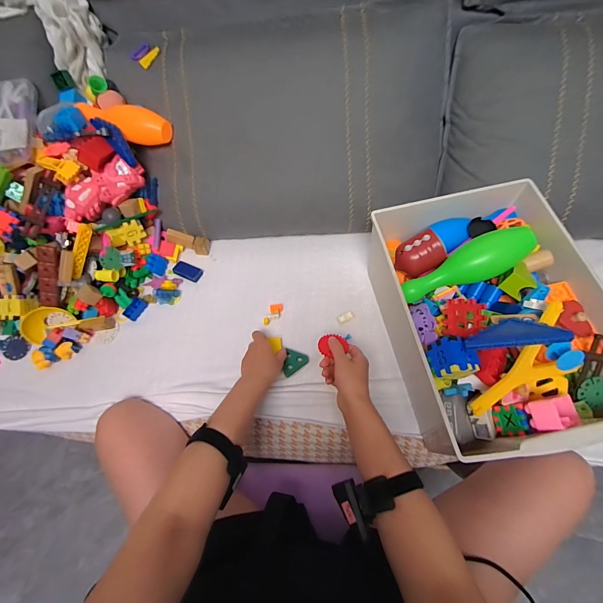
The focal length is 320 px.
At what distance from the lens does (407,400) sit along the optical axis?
1.941 feet

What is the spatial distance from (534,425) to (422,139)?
55.8cm

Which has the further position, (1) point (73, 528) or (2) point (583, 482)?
(1) point (73, 528)

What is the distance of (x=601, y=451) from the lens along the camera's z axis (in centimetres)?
57.8

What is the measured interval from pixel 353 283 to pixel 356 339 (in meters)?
0.12

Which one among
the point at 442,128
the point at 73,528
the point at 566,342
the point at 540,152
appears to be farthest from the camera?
the point at 73,528

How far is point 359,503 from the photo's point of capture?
413 millimetres

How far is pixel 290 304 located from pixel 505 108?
1.829 feet

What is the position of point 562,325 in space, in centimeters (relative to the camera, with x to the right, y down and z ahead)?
(40.5, 3.6, 50.2)

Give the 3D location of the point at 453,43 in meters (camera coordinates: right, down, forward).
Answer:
(0.304, -0.513, 0.646)

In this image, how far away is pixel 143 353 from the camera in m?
0.66

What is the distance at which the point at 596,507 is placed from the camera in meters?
0.80

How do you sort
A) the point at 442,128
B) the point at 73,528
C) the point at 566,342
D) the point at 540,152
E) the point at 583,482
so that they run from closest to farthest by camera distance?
the point at 566,342
the point at 583,482
the point at 540,152
the point at 442,128
the point at 73,528

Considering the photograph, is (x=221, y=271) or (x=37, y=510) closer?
(x=221, y=271)

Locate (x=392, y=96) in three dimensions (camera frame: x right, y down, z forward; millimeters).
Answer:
(180, -408, 645)

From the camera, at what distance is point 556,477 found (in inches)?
18.09

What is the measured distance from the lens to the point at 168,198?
69.1cm

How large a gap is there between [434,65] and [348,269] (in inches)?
17.16

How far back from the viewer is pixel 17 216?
61.8 cm

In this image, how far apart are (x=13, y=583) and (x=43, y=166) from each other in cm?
108.1

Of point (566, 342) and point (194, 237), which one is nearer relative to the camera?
point (566, 342)

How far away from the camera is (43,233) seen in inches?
25.13

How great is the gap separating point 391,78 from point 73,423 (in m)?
0.94
